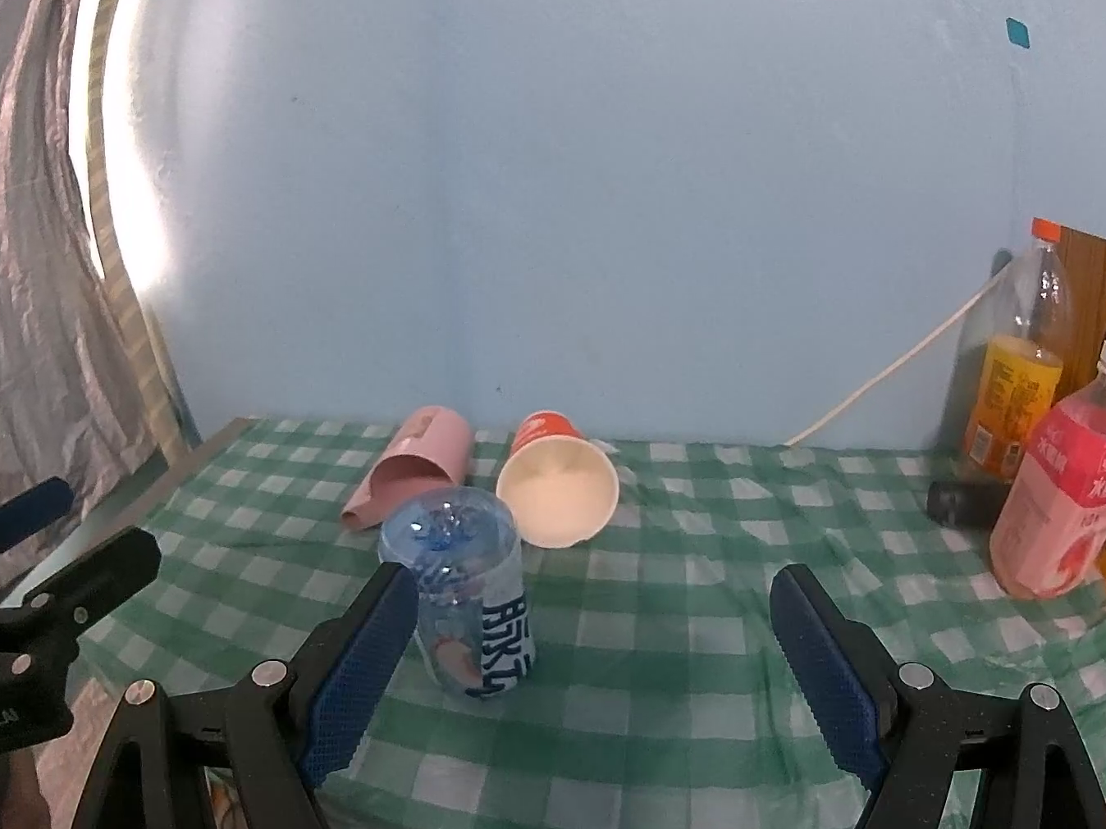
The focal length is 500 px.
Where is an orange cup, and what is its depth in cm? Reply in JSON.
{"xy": [559, 485], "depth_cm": 37.0}
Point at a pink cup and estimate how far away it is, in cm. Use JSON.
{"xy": [427, 455], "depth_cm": 35.4}
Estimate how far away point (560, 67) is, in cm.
34.3
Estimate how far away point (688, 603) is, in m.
0.32
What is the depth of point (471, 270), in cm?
44.4
